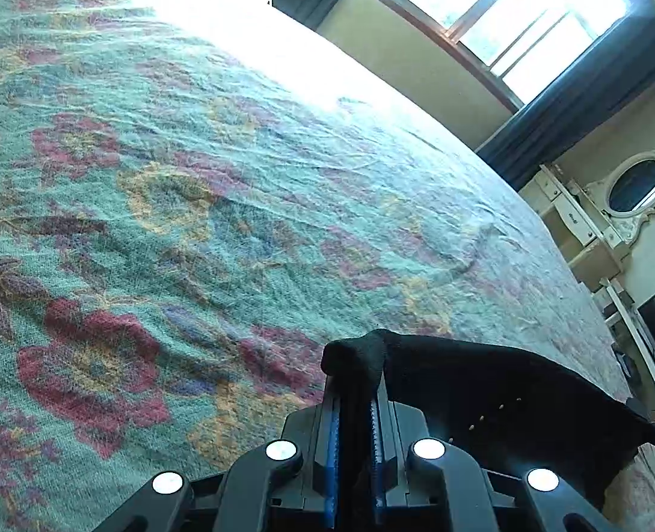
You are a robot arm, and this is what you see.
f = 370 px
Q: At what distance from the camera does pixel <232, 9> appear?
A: 66.1cm
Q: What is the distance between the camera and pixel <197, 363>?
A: 16.0cm
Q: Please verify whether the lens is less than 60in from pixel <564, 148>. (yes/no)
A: no
